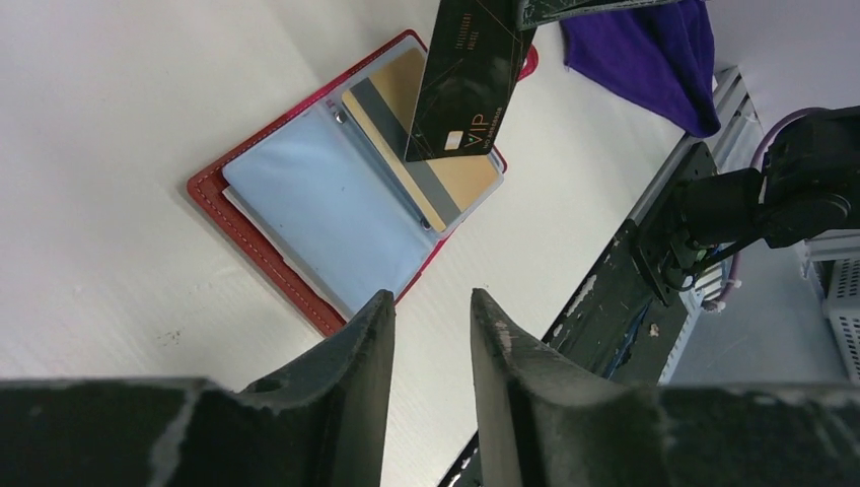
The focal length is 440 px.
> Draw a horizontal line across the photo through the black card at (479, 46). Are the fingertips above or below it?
below
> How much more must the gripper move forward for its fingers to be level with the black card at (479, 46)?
approx. 11.1 cm
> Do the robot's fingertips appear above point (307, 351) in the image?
yes
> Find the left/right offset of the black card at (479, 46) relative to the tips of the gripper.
2.2 cm right
